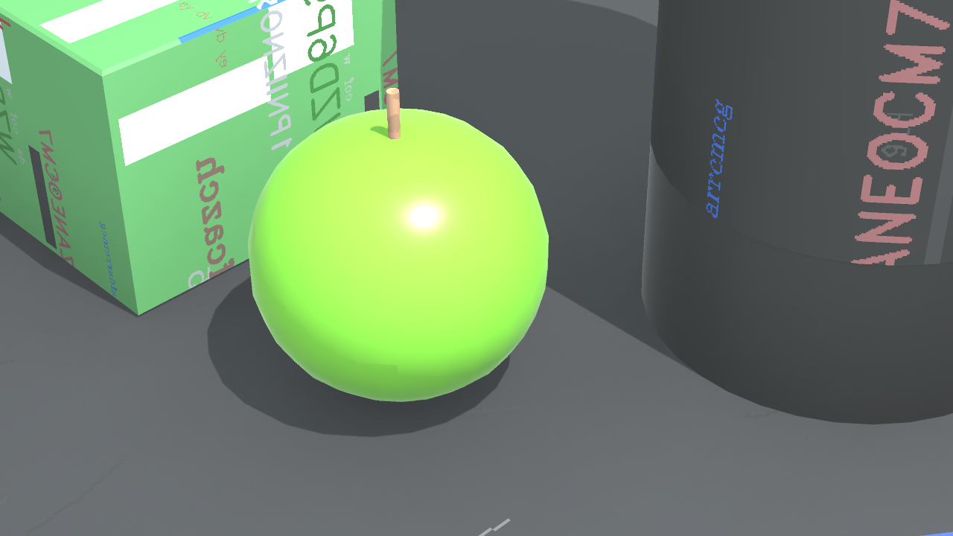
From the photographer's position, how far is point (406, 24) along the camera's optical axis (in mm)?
491

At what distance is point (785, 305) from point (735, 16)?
6.1 cm

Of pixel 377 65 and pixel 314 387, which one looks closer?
pixel 314 387

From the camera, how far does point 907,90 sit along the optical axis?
0.305 metres

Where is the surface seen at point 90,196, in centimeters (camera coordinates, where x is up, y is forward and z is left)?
(1.6, 37.3, 8.4)

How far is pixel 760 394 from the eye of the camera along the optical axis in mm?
354

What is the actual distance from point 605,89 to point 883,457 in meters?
0.153

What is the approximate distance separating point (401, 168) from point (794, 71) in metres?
0.075

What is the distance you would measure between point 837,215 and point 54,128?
0.549 ft

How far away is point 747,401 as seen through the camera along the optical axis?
357 millimetres

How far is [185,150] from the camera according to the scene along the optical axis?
1.211ft

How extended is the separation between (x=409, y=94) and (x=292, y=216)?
0.445 ft

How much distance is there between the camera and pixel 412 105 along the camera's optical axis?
455mm

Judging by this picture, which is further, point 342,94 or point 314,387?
point 342,94

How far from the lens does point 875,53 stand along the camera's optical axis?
30.2 cm

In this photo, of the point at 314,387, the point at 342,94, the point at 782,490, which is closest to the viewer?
the point at 782,490

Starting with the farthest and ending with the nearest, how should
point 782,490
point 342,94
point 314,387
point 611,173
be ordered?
point 611,173, point 342,94, point 314,387, point 782,490

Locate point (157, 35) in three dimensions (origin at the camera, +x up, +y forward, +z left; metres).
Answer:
(0.048, 0.357, 0.066)

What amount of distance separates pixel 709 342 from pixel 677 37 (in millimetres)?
65

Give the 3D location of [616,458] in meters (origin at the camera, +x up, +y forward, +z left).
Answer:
(-0.038, 0.343, -0.028)

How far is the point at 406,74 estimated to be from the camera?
0.468 metres

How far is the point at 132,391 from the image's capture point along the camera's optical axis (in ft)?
1.183
